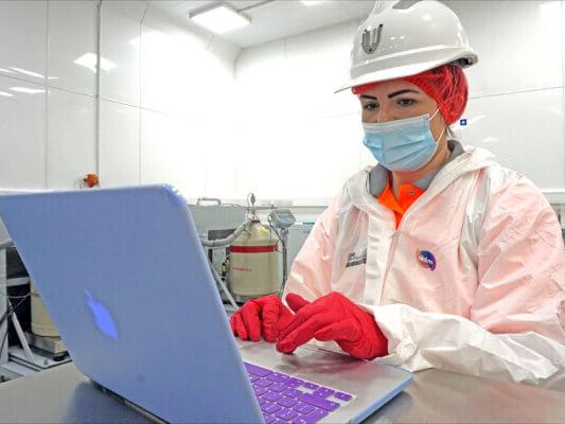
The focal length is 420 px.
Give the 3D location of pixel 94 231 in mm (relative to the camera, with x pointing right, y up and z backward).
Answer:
(-165, -17, -368)

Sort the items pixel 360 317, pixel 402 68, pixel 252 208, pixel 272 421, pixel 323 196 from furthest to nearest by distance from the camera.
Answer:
pixel 323 196
pixel 252 208
pixel 402 68
pixel 360 317
pixel 272 421

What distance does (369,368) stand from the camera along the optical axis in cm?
59

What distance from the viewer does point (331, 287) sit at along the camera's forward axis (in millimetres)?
1198

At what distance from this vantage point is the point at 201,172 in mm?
4957

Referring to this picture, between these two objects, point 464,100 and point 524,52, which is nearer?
point 464,100

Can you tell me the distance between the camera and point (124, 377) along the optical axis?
18.6 inches

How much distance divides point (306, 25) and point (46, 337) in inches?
159

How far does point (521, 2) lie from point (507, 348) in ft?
12.6

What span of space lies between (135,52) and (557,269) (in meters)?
4.33

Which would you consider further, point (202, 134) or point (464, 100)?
point (202, 134)

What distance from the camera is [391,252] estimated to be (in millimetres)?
1048

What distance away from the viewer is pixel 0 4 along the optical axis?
3.26 m

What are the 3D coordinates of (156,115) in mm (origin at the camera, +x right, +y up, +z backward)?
(-1337, 1028, -4434)

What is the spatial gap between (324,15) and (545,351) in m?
4.41

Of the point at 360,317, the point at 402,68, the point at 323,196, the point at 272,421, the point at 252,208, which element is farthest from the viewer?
the point at 323,196

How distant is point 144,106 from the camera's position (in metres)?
4.32

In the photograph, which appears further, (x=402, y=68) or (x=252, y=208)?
(x=252, y=208)

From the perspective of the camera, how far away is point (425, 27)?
104 cm

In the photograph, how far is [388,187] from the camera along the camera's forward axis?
47.2 inches

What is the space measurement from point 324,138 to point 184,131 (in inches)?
62.7

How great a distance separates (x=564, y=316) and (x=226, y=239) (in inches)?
78.9

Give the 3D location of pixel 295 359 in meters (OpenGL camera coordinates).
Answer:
(0.02, -0.23, -0.65)
